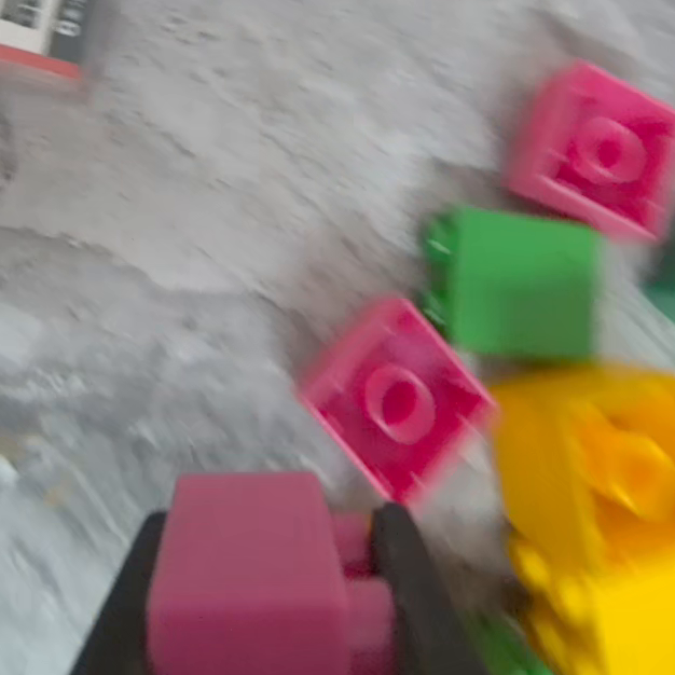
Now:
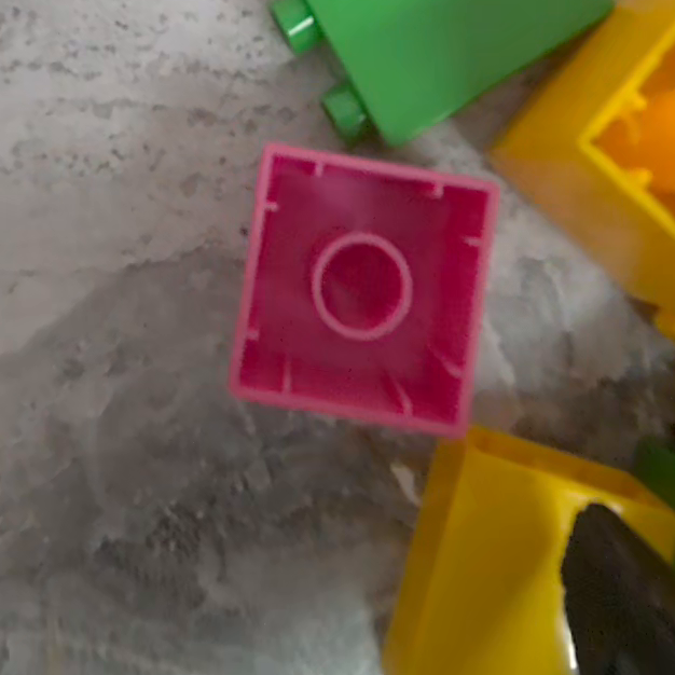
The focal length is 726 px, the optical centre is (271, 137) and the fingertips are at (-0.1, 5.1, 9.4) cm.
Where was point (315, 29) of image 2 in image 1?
[448, 256]
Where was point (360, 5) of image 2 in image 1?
[478, 263]
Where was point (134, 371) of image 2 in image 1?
[221, 352]
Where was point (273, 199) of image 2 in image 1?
[387, 325]
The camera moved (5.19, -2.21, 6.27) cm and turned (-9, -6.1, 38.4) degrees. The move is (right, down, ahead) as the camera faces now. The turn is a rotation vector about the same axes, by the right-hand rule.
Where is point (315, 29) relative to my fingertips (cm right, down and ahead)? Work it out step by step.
Same point in image 1: (448, 256)
Lens distortion: small
With the camera's turn undone = (448, 256) rotated by (9, 6.1, -38.4) degrees = (527, -14)
Parallax in x = 527 - 315 = 212 px
Pixels from centre = 527 - 271 = 256 px
Depth = (focal length * move right - pixels from centre * move ahead) / parallax = (726 * 5.19 - 256 * 6.27) / 212 = (3767.94 - 1605.12) / 212 = 2162.82 / 212 = 10.2 cm
Right of the camera = (x - centre x) * depth / focal length = (315 - 271) * 10.2 / 726 = 0.6 cm
Down from the camera = (y - centre y) * depth / focal length = (29 - 137) * 10.2 / 726 = -1.5 cm
Offset = (right, down, depth) - fingertips = (0.6, -1.5, 10.2) - (-0.1, 5.1, 9.4) = (0.7, -6.6, 0.8) cm
If I closed now, would that point be between the fingertips? no
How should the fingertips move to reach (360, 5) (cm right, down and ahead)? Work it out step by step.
Same point in image 1: (478, 263)
Lens distortion: small
With the camera's turn undone = (478, 263) rotated by (9, 6.1, -38.4) degrees = (557, -28)
Parallax in x = 557 - 360 = 197 px
Pixels from centre = 557 - 271 = 286 px
Depth = (focal length * move right - pixels from centre * move ahead) / parallax = (726 * 5.19 - 286 * 6.27) / 197 = (3767.94 - 1793.22) / 197 = 1974.72 / 197 = 10.0 cm
Right of the camera = (x - centre x) * depth / focal length = (360 - 271) * 10.0 / 726 = 1.2 cm
Down from the camera = (y - centre y) * depth / focal length = (5 - 137) * 10.0 / 726 = -1.8 cm
Offset = (right, down, depth) - fingertips = (1.2, -1.8, 10.0) - (-0.1, 5.1, 9.4) = (1.3, -6.9, 0.6) cm
If I closed now, would that point be between the fingertips? no
